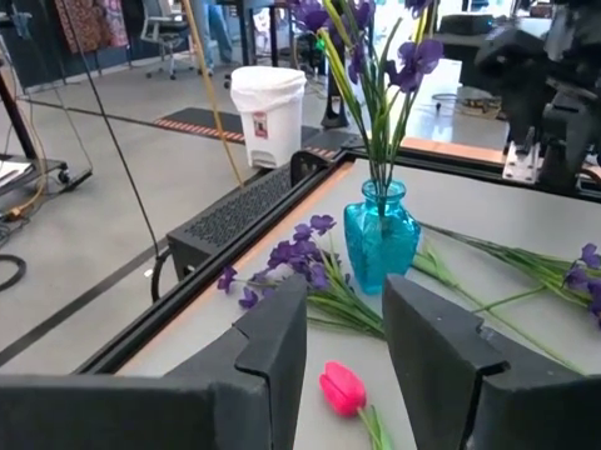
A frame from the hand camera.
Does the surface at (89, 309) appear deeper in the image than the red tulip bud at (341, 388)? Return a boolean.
True
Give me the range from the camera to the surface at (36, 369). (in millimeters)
1436 mm
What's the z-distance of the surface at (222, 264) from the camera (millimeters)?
507 mm
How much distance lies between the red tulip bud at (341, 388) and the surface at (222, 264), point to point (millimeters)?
233 mm
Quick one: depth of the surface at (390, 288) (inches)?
3.9 in
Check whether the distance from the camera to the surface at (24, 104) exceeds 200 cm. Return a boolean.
True
